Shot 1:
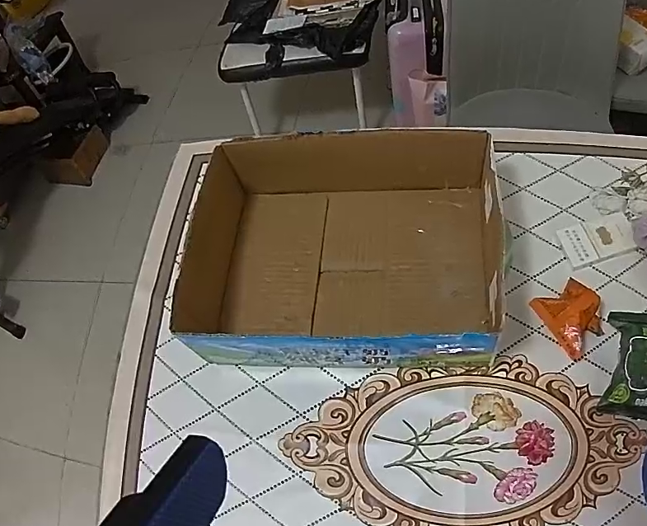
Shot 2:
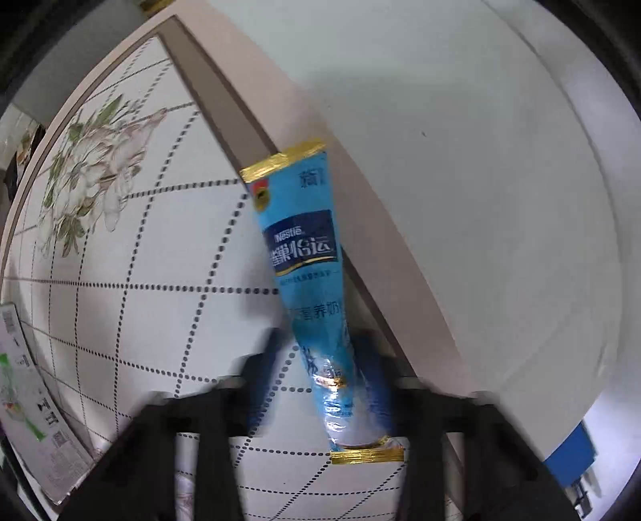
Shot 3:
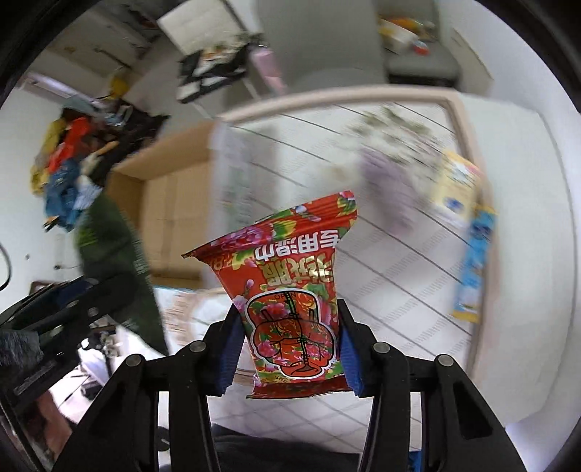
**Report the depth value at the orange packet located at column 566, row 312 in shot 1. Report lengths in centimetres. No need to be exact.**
Around 49 cm.

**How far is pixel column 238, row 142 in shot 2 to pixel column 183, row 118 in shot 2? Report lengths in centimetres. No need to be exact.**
Straight line: 5 cm.

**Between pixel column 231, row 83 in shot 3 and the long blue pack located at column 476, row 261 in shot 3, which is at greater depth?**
pixel column 231, row 83 in shot 3

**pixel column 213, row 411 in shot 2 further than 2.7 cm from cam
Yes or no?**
yes

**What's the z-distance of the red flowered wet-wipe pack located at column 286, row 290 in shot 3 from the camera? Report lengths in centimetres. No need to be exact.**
Depth: 10 cm.

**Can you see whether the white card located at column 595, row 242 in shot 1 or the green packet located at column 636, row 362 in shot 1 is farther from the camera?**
The farther one is the white card.

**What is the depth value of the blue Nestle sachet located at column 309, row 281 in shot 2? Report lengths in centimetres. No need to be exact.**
The camera is 10 cm from the blue Nestle sachet located at column 309, row 281 in shot 2.

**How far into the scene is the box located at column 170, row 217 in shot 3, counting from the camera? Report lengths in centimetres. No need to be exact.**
Maybe 42 cm.

